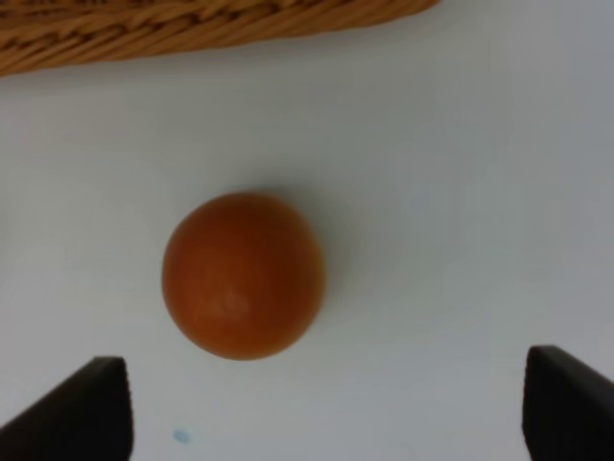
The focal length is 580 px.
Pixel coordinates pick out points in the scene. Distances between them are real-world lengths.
Could you work out the distance between point (427,25) and point (225,429)?
Close to 20.0 cm.

At which pixel can you see a peach, and how far away, in cm?
(242,275), 21.0 cm

Distance of point (127,37) from the lens?
20.7 cm, roughly.

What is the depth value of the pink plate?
I can't tell, because I don't see any pink plate.

